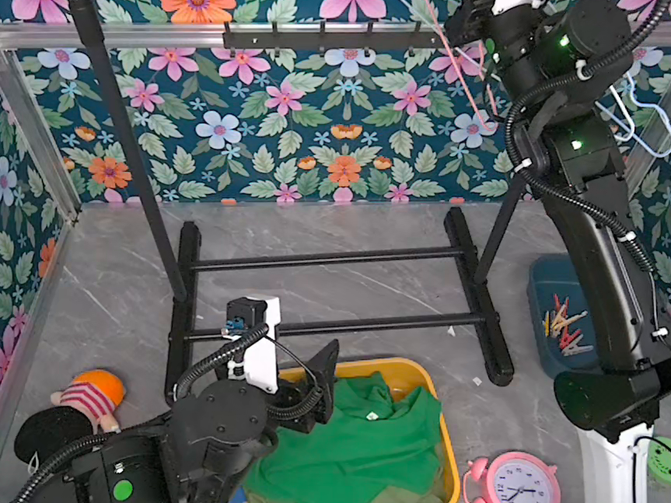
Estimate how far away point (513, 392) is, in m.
0.962
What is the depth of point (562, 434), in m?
0.914
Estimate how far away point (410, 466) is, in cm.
78.5
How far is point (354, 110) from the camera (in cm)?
108.5
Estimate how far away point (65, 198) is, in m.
1.220
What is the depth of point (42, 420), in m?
0.832
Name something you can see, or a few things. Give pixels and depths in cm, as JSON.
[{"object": "pink alarm clock", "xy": [501, 491], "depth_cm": 83.1}]
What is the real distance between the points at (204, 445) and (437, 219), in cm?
87.9
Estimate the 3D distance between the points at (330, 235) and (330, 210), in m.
0.080
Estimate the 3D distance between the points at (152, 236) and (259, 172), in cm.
36.4
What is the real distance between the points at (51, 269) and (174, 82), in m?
0.474
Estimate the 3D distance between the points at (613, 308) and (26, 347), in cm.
98.6
